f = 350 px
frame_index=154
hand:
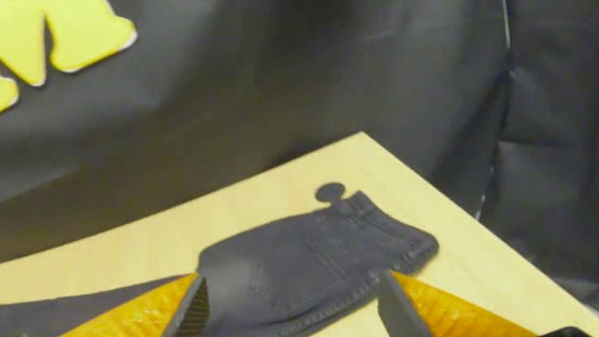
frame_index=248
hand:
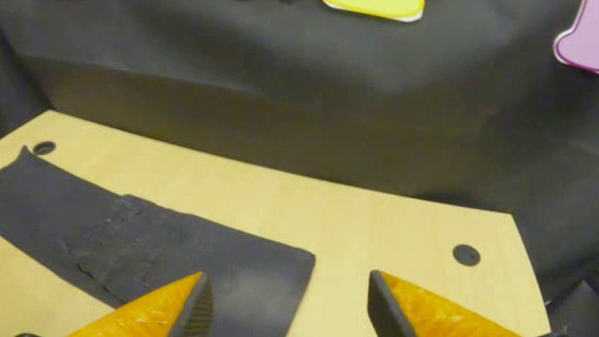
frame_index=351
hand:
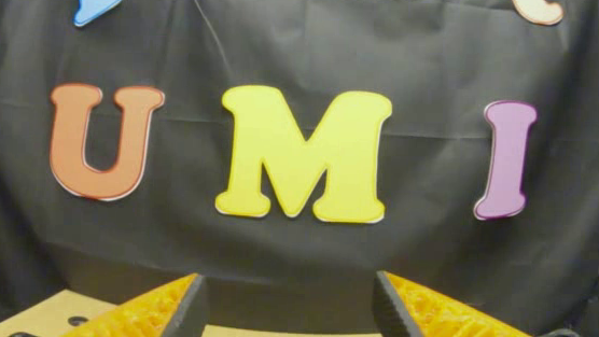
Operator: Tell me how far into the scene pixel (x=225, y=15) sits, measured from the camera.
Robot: about 628 mm
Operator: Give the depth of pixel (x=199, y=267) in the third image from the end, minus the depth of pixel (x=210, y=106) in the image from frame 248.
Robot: -133 mm
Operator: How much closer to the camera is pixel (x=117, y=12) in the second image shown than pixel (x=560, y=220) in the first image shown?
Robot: 248 mm
